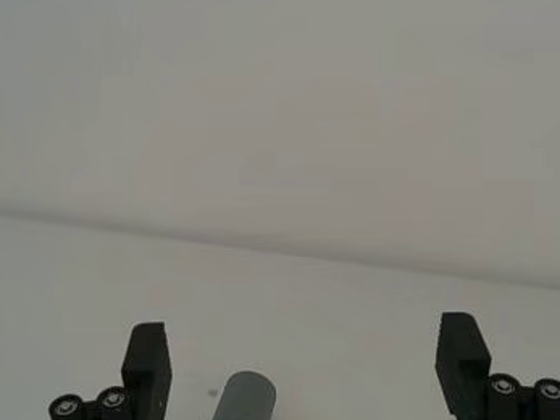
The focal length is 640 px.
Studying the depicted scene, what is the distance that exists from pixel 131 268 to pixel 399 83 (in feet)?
0.703

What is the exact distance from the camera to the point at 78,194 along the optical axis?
0.483m

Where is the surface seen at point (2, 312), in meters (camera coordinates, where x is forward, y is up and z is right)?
(0.383, -0.063, -0.170)

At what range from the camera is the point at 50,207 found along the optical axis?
493mm

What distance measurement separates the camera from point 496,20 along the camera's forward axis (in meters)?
0.375

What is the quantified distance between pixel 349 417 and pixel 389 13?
231 mm

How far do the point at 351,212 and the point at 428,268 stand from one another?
0.236ft

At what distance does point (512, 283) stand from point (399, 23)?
198 mm

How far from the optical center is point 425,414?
333mm

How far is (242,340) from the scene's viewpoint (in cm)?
37.5

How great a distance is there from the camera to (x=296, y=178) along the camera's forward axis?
0.446 meters

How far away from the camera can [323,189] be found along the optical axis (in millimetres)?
450

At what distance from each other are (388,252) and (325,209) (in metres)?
0.058

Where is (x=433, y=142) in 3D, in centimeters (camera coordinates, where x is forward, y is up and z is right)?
(42.3, 4.4, 10.1)

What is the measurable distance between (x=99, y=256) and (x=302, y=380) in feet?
0.589

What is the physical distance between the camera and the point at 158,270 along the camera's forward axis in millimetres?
431

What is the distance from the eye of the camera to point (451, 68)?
1.292 feet

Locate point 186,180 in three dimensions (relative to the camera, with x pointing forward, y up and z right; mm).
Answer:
(460, 21, -67)
